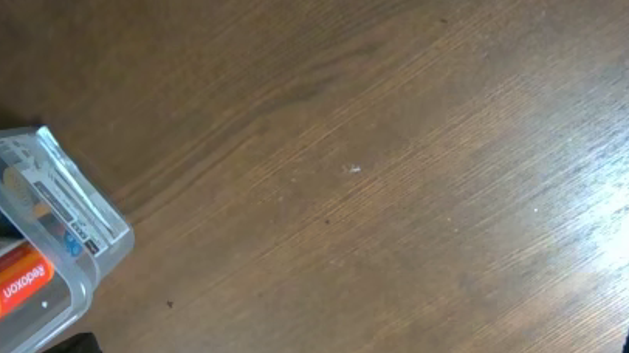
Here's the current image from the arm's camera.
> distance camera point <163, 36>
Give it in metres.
Close to 0.347 m.
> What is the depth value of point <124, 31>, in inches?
Approximately 13.7 in.
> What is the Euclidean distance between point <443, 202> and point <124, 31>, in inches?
They're about 9.9 in apart.
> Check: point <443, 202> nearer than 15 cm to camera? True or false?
false
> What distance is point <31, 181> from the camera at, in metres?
Point <31, 181> sits about 0.307 m away.
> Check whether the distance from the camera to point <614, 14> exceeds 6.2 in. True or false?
true
